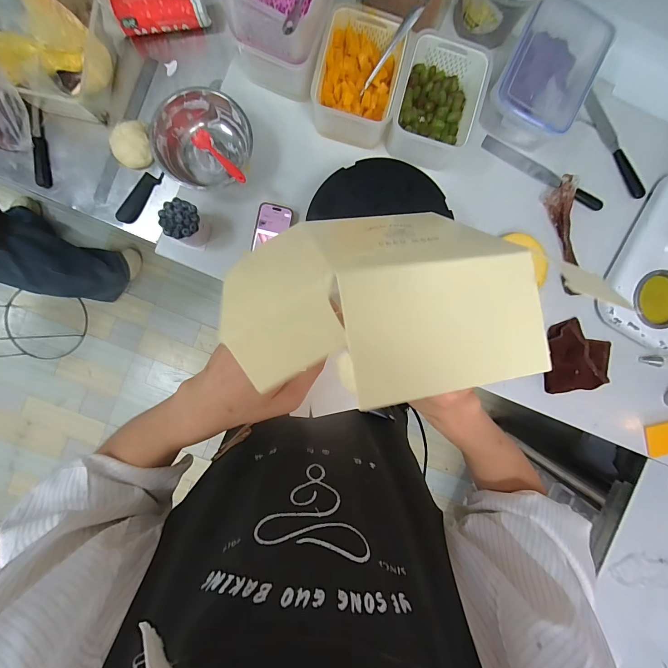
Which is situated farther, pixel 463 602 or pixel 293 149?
pixel 293 149

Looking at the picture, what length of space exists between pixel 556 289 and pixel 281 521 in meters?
0.763

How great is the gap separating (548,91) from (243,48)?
59.6cm

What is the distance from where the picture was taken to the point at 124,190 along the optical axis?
0.676 metres

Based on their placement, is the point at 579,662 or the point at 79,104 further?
the point at 79,104

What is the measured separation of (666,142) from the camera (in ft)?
2.136

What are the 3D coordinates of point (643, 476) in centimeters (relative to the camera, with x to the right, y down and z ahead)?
(72.8, 33.4, 73.1)

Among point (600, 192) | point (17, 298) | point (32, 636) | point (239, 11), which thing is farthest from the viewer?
point (17, 298)

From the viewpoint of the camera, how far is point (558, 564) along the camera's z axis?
0.963 feet

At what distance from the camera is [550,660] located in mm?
197

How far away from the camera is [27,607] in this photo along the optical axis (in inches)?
7.63

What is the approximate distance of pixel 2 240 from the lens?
0.952m

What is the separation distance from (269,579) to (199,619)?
4.4 centimetres

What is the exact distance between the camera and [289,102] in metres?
0.657

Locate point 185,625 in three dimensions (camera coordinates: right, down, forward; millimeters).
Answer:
(-90, 176, 194)

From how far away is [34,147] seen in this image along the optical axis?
24.86 inches

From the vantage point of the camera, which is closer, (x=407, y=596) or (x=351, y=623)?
(x=351, y=623)

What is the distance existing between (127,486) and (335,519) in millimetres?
205

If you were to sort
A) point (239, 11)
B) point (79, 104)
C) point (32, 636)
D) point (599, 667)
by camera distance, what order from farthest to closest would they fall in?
point (79, 104)
point (239, 11)
point (599, 667)
point (32, 636)

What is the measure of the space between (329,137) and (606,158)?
63.2cm

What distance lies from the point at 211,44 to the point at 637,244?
103.0 cm

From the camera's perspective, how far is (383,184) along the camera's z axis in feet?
1.823

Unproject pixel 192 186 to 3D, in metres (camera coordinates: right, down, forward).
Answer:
(-0.281, -0.296, 0.630)
